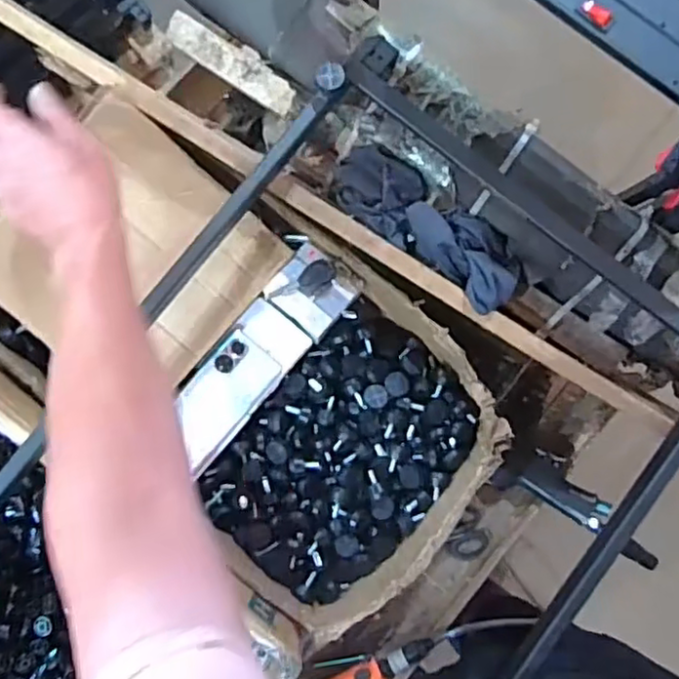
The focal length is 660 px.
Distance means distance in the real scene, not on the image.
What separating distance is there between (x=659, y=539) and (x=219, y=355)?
1503 mm

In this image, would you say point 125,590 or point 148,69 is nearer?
point 125,590

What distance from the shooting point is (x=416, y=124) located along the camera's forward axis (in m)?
0.65

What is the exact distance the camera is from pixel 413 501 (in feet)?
2.44

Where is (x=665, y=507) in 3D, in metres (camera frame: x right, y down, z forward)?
(0.865, 0.446, 1.749)

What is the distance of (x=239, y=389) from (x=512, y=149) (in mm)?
389

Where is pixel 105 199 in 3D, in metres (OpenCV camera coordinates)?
(-0.189, -0.113, 0.532)

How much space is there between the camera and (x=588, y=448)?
843mm

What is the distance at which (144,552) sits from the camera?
0.38m

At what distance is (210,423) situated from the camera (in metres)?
0.73

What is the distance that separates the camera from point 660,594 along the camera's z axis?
174.8 centimetres

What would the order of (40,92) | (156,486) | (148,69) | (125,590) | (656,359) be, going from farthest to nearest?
(148,69) → (656,359) → (40,92) → (156,486) → (125,590)

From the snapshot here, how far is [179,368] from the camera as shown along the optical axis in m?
0.71

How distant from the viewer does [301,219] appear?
70.2 centimetres

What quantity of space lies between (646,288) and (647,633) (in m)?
1.48

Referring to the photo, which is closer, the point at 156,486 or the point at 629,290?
the point at 156,486

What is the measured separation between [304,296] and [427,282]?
141 millimetres

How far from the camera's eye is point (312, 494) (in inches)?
29.49

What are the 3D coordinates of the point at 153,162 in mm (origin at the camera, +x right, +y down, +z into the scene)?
(-198, -189, 704)

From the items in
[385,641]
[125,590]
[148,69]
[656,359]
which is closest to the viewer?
[125,590]

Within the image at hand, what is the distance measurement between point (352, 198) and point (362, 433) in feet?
0.87

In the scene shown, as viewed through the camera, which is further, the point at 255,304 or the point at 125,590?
the point at 255,304

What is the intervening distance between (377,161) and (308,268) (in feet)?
0.44
